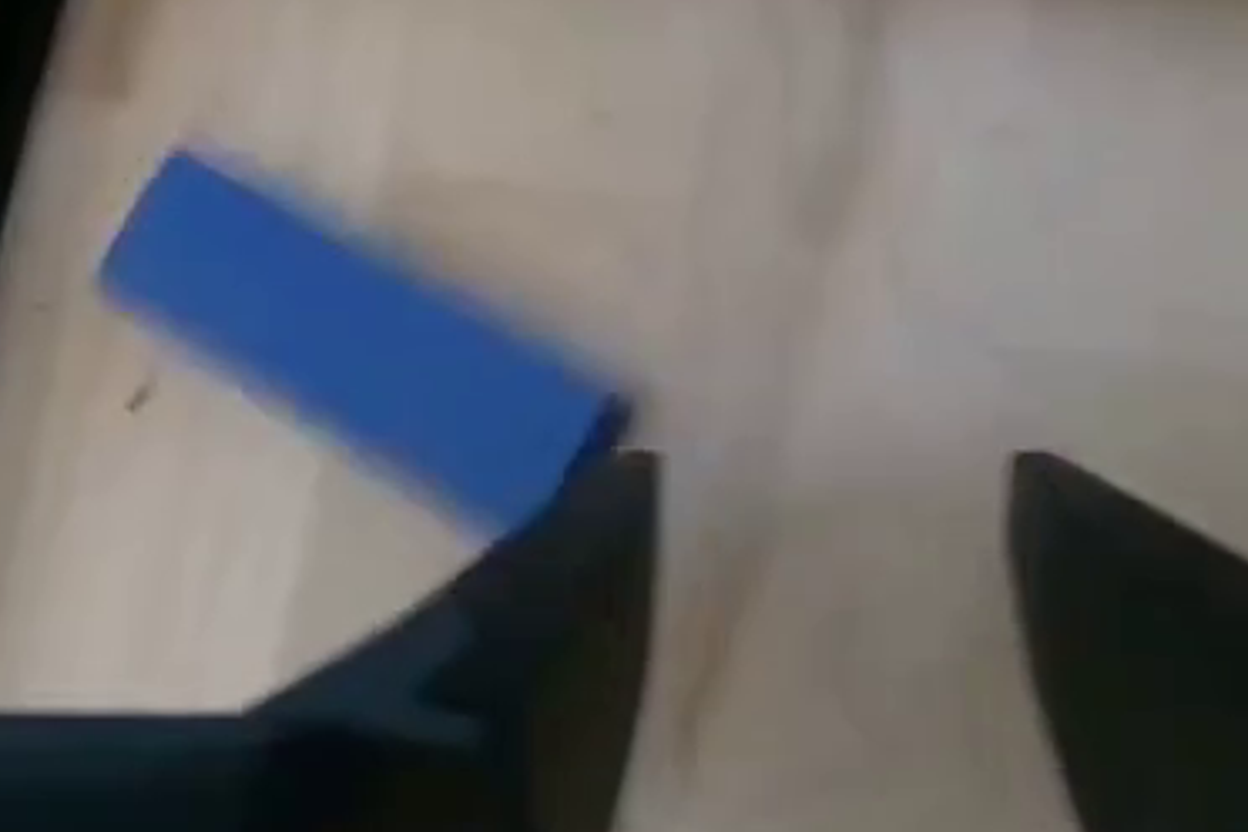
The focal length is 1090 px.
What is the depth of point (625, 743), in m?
0.09
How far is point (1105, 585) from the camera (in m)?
0.08
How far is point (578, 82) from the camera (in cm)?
16.7
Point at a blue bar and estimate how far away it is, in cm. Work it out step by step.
Location: (353, 340)
Opposite edges: (308, 420), (405, 267)
Size in the image = √((405 - 308)² + (420 - 267)²) = 181 px
True size ≈ 2.5 cm
Distance = focal length × true size / size in the image = 1090 × 2.5 / 181 = 15.1 cm
